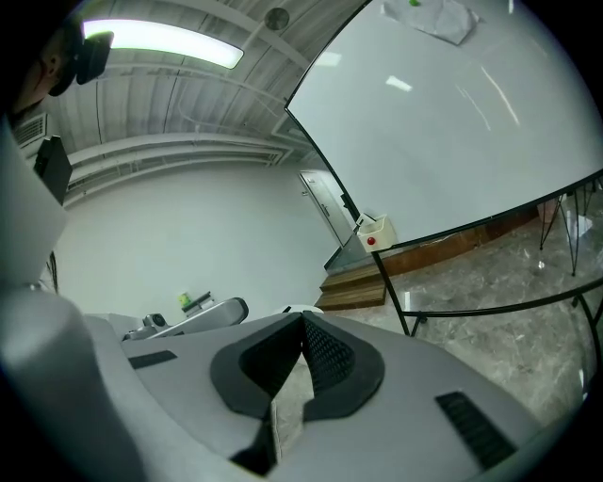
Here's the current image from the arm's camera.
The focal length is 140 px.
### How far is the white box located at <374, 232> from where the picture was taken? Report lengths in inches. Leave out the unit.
20.0

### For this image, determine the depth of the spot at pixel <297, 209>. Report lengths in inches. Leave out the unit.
97.6

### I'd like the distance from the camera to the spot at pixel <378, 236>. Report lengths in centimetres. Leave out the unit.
50.4

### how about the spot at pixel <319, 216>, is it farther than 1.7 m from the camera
Yes

